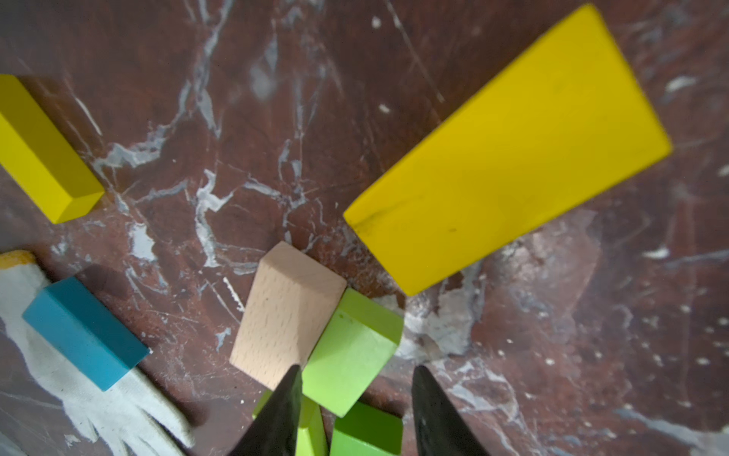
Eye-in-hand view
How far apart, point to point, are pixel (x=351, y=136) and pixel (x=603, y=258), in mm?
77 mm.
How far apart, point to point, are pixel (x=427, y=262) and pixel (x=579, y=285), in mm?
47 mm.
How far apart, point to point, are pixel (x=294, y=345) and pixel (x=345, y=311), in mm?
27 mm.
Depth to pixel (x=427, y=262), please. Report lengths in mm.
68 mm.
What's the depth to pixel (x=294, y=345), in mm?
96 mm.
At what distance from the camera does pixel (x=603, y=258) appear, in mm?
70 mm.
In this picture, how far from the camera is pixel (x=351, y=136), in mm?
76 mm.
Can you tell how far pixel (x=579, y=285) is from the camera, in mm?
74 mm.
